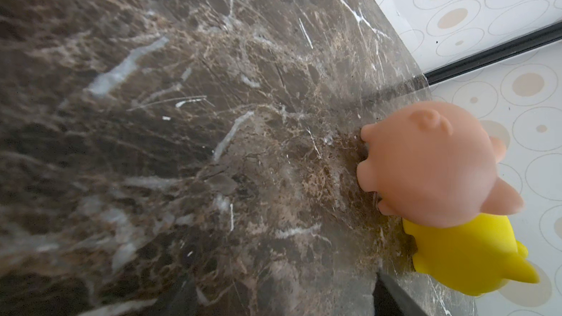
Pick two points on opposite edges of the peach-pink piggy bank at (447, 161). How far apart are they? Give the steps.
Actual size ≈ 13.8 cm
Endpoints: (358, 180), (505, 150)
Size in pixels = √((505 − 358)² + (180 − 150)²) = 150 px
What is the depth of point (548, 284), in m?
0.56
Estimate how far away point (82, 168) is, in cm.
8.1
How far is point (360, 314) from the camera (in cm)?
19.2
